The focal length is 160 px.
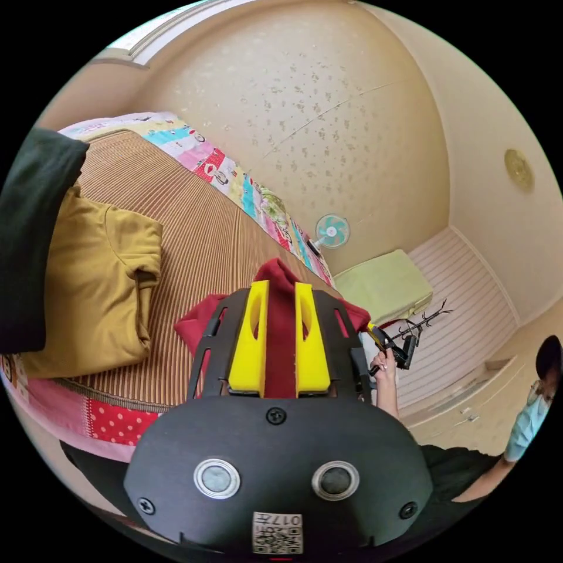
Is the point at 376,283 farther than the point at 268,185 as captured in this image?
Yes

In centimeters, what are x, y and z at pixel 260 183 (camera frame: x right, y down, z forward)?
(-22.7, -100.1, 141.5)

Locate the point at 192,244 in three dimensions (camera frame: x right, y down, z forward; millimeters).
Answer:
(-265, -120, 425)

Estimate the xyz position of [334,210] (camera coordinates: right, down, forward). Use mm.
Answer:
(596, -891, 1781)

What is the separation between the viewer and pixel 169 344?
0.814 ft

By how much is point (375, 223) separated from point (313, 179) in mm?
1108

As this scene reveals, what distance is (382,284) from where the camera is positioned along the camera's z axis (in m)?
2.302

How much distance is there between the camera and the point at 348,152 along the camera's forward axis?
1250 millimetres

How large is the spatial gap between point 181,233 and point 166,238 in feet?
0.200

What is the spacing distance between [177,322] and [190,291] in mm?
89

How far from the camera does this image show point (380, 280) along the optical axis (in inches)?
92.12

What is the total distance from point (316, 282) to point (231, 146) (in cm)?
139.4

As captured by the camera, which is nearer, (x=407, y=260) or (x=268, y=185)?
(x=268, y=185)

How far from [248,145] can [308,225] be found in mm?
1107

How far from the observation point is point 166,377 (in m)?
0.211

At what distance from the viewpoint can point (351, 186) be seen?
155.0 cm

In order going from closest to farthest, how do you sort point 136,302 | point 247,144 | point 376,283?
point 136,302 < point 247,144 < point 376,283

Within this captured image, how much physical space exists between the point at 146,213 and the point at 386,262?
9.597ft

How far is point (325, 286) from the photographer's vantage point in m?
1.383

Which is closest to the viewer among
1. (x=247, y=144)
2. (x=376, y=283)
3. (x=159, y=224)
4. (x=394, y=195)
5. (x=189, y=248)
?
(x=159, y=224)

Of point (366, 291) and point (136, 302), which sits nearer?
point (136, 302)

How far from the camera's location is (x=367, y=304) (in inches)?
90.64

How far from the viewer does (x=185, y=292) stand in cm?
33.7
